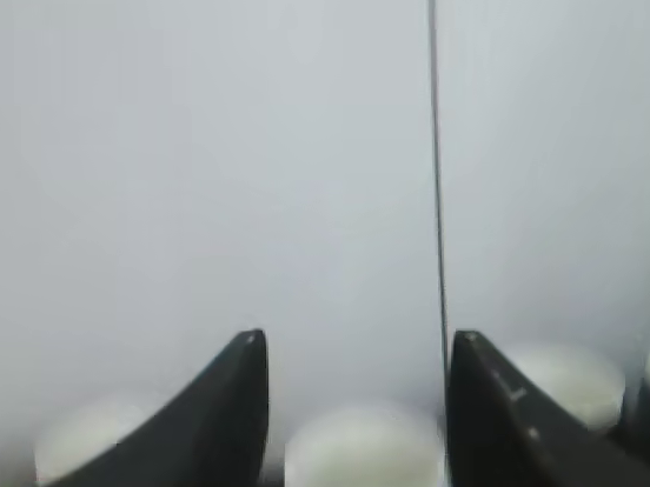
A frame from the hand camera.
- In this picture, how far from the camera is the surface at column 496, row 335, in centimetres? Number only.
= 48.5
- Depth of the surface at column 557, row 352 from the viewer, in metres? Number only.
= 0.492
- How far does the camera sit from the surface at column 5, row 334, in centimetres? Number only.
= 42.9
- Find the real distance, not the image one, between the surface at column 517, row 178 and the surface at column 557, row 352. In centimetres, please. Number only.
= 15.6
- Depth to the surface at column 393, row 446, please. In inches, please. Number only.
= 18.5
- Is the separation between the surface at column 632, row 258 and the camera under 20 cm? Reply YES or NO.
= NO
